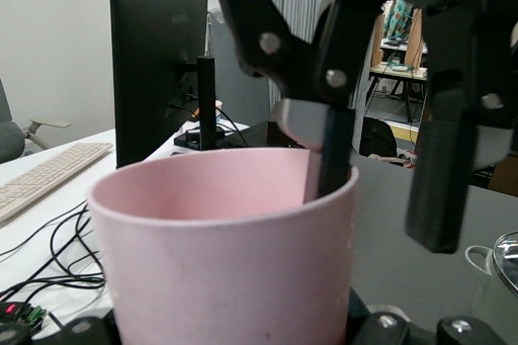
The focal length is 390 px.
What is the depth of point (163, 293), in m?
0.084
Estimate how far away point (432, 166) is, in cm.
12.9
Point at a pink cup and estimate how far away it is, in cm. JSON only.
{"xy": [227, 270], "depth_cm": 8.1}
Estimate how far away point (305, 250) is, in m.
0.087
